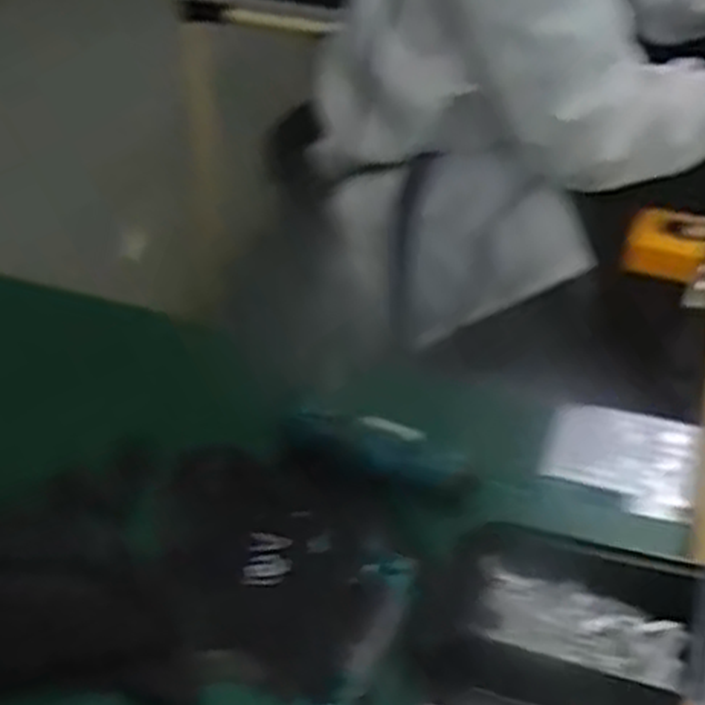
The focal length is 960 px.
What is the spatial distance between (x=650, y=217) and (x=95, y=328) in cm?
57.1

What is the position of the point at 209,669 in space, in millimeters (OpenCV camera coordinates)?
(-95, 209, 612)

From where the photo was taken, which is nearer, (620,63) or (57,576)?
(57,576)

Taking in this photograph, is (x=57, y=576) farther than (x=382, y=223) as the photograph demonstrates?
No

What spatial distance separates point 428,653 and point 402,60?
0.66 m

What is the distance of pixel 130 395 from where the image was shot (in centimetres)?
107.6

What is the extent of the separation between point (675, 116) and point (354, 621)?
0.61m

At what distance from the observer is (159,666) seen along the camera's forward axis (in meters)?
0.60

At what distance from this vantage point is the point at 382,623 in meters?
0.62

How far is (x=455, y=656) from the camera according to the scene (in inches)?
23.44

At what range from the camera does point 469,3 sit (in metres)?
1.01

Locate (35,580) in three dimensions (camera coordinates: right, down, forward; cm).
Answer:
(-20.0, 14.5, 59.8)

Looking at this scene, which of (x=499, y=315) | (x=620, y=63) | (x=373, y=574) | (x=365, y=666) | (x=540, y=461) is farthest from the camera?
(x=499, y=315)

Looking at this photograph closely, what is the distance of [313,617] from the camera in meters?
0.65

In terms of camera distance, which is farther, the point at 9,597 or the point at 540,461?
the point at 540,461

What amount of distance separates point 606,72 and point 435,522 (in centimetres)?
53.2

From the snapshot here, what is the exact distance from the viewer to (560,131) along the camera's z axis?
1.01 metres

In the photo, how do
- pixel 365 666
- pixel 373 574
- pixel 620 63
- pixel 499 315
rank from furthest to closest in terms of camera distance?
pixel 499 315 > pixel 620 63 > pixel 373 574 > pixel 365 666

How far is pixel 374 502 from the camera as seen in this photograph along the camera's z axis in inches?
28.41

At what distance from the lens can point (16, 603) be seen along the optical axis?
59.6 cm

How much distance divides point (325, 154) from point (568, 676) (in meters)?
0.77

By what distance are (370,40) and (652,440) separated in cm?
49.4

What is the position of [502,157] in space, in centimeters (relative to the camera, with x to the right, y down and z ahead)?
(16.2, -20.2, 107.3)
